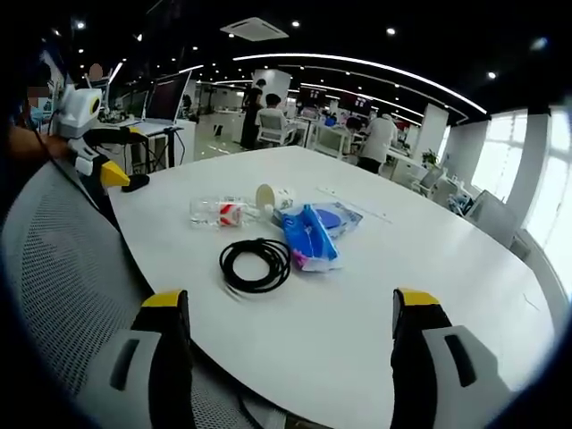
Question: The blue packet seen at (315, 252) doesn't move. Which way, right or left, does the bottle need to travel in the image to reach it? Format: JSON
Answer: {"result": "right"}

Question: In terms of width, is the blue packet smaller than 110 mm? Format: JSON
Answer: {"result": true}

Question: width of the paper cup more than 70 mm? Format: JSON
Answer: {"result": false}

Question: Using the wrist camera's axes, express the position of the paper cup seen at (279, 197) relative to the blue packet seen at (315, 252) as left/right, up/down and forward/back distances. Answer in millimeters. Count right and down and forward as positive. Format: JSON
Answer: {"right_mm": -67, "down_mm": -103, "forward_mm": 110}

